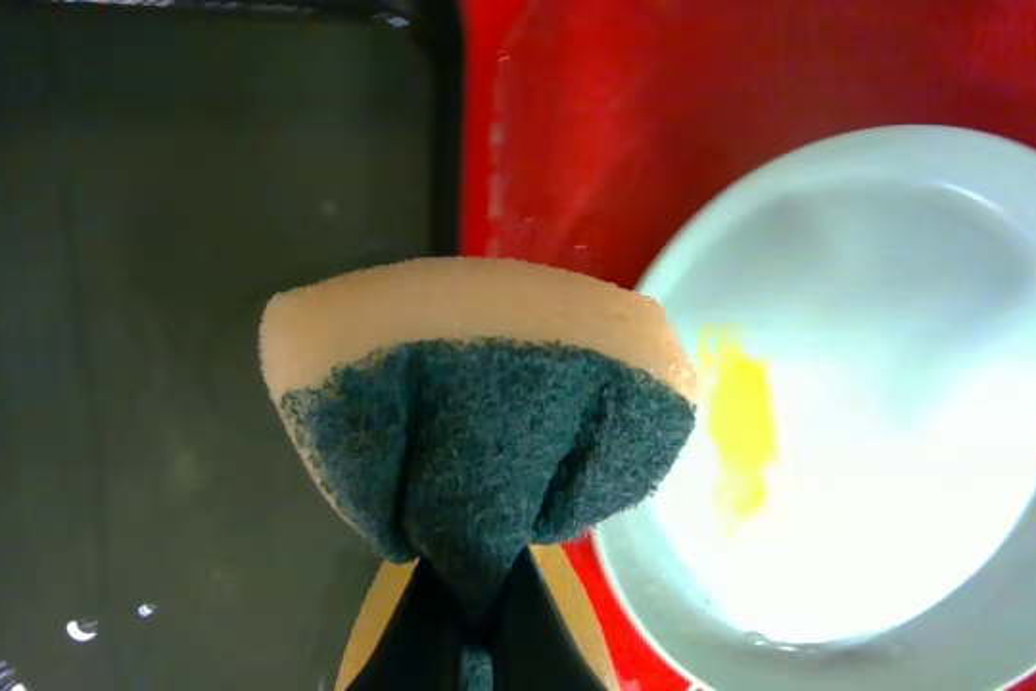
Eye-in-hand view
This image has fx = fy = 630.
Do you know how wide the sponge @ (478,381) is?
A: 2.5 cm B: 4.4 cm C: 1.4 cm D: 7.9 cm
B
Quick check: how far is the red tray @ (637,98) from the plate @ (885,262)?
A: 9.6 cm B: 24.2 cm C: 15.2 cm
A
